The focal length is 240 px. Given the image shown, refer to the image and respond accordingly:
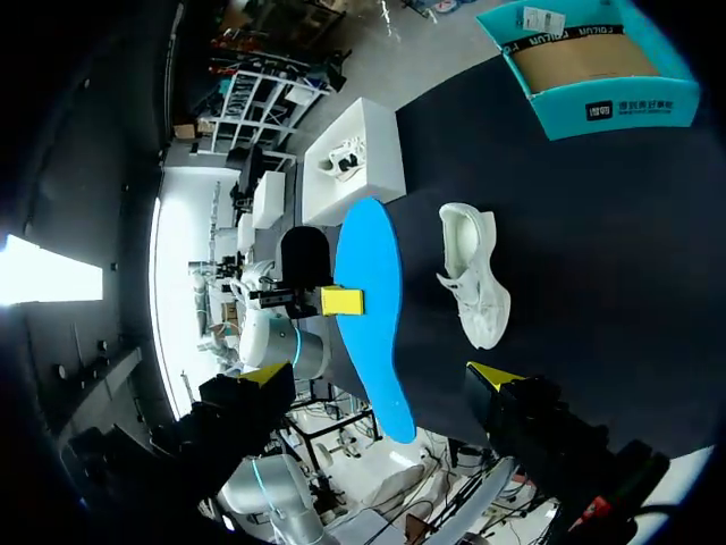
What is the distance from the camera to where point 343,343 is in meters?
0.899

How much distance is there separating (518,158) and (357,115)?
481 mm

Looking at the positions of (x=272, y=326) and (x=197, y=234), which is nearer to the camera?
(x=272, y=326)

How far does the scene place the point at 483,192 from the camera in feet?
1.497

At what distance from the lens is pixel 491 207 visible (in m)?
0.445

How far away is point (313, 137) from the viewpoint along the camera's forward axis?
2860mm

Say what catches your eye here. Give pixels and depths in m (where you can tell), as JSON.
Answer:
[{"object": "teal shoebox", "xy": [590, 67]}, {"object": "insole", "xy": [372, 284], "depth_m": 0.195}]

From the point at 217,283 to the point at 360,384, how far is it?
12.591ft

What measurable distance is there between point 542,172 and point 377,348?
0.441m

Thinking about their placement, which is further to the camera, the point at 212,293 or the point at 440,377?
the point at 212,293

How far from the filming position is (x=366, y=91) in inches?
77.45

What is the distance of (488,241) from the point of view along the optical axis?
443 millimetres

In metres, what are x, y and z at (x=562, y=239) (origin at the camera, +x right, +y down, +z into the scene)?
(0.332, -0.074, 0.338)

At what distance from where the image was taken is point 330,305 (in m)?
0.211

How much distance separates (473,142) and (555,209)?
24.4 cm

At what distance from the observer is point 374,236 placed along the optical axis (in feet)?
0.626

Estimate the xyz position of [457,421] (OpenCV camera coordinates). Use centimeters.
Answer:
(19.9, 36.6, 51.2)

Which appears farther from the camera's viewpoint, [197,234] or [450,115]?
[197,234]
